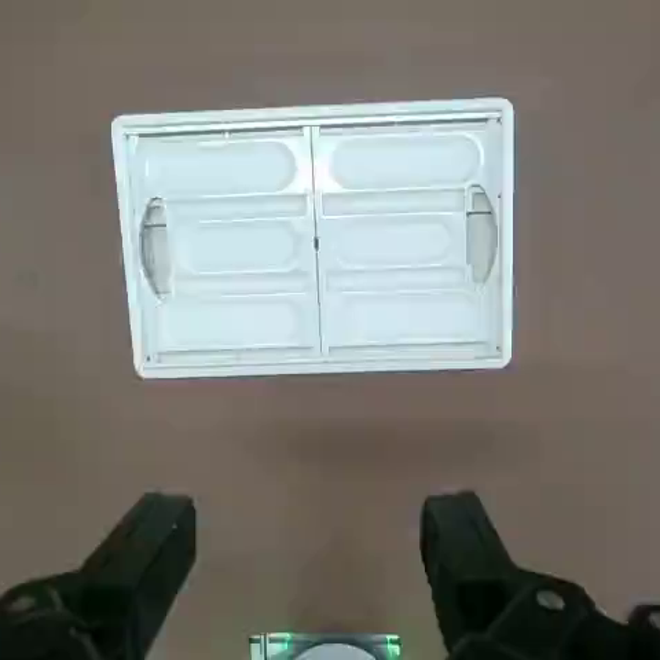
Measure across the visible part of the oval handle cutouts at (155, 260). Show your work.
Actual size ≈ 10.3 cm
Opposite edges: (149, 203), (159, 297)
Apparent size = √((159 - 149)² + (297 - 203)²) = 95 px
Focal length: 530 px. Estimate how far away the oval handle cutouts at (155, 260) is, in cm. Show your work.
Depth = focal length × actual size / apparent size = 530 × 10.3 / 95 = 57.5 cm
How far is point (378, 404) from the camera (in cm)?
62.0
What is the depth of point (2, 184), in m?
0.603
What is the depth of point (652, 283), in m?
0.592
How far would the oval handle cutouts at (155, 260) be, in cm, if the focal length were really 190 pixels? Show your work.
Depth = focal length × actual size / apparent size = 190 × 10.3 / 95 = 20.6 cm
